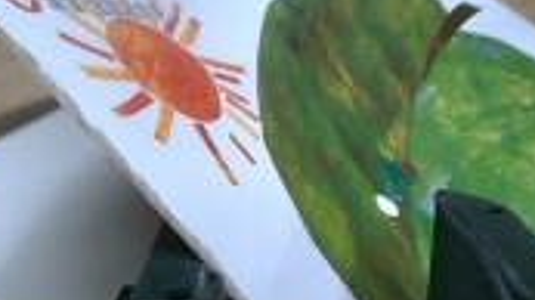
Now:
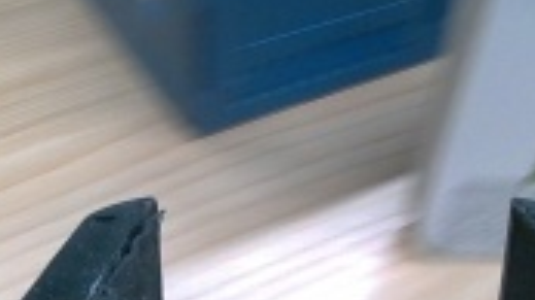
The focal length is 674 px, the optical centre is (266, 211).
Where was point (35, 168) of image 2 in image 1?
out of view
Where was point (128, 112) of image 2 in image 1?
out of view
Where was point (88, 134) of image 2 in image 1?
out of view
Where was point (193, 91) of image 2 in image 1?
out of view
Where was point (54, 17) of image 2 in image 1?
out of view
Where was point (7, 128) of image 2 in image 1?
out of view
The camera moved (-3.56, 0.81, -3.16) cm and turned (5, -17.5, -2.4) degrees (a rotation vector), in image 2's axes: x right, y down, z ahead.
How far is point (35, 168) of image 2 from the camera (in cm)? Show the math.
Same point in image 1: out of view, so can't triangulate
Estimated depth ≈ 18.2 cm
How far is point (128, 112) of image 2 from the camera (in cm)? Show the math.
Same point in image 1: out of view, so can't triangulate
Estimated depth ≈ 19.9 cm
